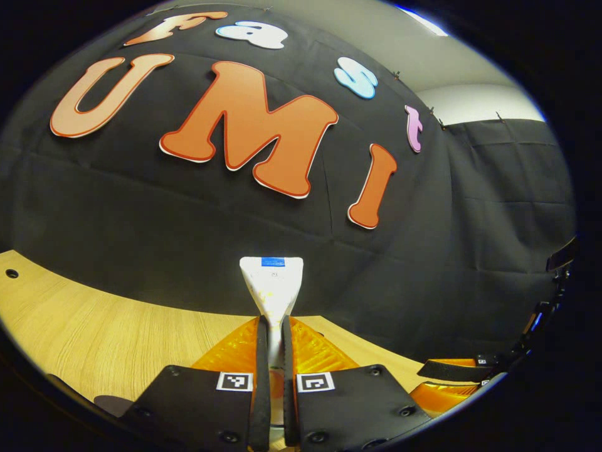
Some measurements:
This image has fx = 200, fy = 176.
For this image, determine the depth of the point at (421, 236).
33.5 inches
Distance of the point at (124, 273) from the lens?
11.7 inches
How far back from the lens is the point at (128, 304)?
13.0 inches
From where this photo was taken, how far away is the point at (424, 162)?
31.8 inches
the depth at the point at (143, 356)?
8.5 inches
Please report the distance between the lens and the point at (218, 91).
12.1 inches
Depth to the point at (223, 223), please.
16.2 inches
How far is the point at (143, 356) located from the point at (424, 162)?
49.5 inches
